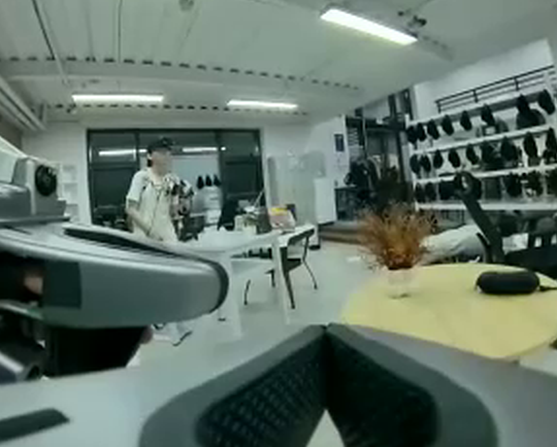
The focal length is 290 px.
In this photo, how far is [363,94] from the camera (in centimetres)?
443.2

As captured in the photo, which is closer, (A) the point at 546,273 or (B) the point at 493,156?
(A) the point at 546,273

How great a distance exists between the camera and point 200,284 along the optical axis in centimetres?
13.2

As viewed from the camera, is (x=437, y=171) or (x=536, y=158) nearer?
(x=536, y=158)

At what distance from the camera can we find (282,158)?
503.2cm

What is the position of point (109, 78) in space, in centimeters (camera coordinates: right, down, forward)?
(-220.6, -174.3, 325.0)

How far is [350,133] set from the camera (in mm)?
4838

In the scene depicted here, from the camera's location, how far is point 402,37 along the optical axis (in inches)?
94.02

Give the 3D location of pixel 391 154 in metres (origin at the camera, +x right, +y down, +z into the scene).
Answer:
(1.949, -1.179, 4.715)

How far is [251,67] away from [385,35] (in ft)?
6.508

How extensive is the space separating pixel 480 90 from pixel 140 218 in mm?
5095

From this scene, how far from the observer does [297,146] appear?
5121 mm

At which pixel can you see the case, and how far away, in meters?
(505, 282), 0.614 meters

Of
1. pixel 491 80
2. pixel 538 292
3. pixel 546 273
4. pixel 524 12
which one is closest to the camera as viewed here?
pixel 538 292

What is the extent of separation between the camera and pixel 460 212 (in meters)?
3.515

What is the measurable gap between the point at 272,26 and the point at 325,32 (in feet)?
1.986

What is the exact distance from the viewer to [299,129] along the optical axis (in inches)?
201.88

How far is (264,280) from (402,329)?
2921 millimetres
